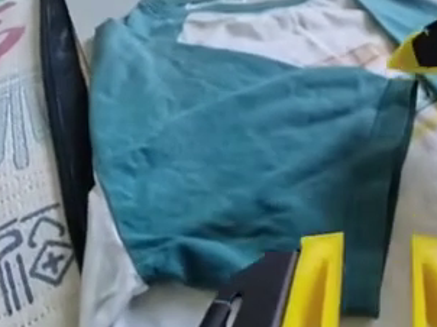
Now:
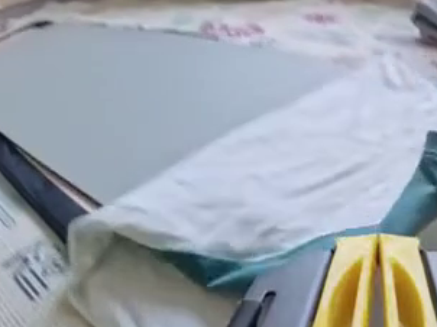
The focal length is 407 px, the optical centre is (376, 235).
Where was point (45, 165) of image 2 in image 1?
[92, 81]
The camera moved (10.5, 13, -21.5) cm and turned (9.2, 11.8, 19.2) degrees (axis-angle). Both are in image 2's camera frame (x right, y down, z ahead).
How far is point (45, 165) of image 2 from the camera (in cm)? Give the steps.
Same point in image 1: (92, 81)
Lens distortion: too large to triangulate
Estimated depth ~ 56.0 cm
